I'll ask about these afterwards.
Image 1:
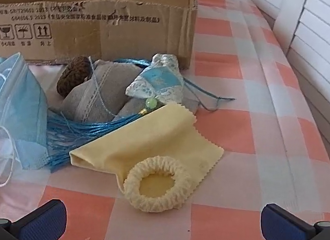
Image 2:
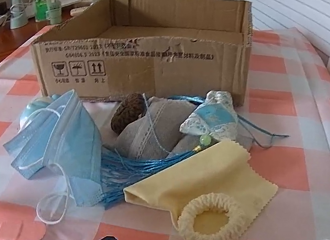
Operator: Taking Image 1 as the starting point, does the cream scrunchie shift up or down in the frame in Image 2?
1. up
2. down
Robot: 2
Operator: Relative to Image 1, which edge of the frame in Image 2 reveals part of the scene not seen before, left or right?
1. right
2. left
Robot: 2
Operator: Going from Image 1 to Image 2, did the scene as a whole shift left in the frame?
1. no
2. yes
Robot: 1
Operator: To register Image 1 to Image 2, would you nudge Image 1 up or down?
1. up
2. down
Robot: 2
